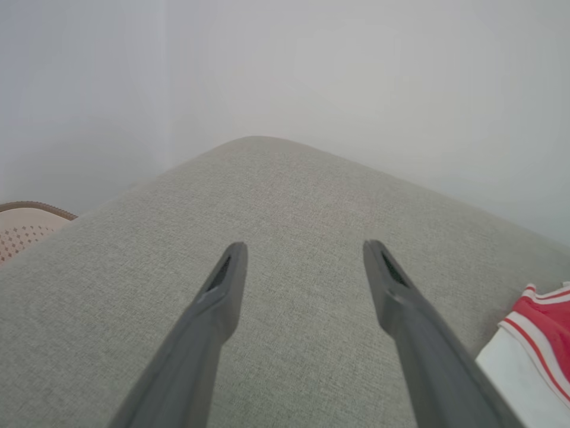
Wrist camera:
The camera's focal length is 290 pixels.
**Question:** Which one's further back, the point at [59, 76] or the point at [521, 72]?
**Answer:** the point at [59, 76]

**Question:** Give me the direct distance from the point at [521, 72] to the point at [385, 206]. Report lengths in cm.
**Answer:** 31.6 centimeters

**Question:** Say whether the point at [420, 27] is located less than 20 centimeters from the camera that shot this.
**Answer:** nope

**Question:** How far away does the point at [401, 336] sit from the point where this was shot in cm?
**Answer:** 7.0 centimeters

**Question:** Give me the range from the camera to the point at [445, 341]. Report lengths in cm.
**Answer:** 5.9 centimeters

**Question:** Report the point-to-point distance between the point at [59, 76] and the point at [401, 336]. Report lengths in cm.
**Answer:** 65.4 centimeters

